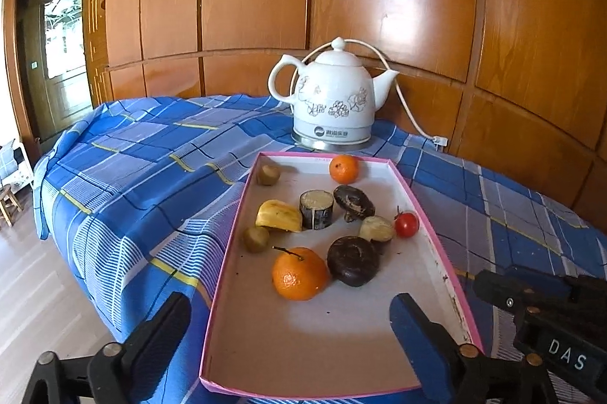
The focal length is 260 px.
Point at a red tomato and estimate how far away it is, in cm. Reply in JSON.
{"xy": [406, 223], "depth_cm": 25.0}
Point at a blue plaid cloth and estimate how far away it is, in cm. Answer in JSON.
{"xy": [138, 191], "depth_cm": 31.0}
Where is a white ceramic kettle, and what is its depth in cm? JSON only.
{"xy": [335, 100], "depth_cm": 38.2}
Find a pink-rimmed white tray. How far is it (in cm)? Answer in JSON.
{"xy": [333, 345], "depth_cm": 17.0}
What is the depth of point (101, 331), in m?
0.661
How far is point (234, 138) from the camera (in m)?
0.442
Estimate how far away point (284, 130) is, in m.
0.494
